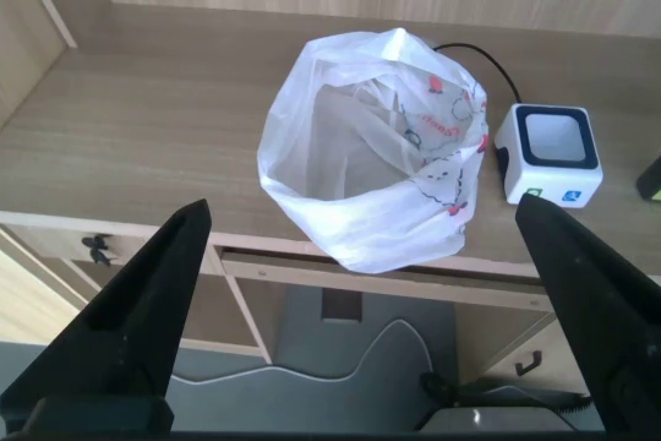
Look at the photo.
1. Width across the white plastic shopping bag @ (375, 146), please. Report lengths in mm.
Probably around 253 mm.
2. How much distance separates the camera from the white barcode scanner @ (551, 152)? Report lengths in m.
I'd say 0.469 m.
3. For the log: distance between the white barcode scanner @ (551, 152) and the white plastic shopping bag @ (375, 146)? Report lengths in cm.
~20.8 cm
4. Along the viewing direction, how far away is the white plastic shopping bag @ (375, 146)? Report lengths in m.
Close to 0.534 m.
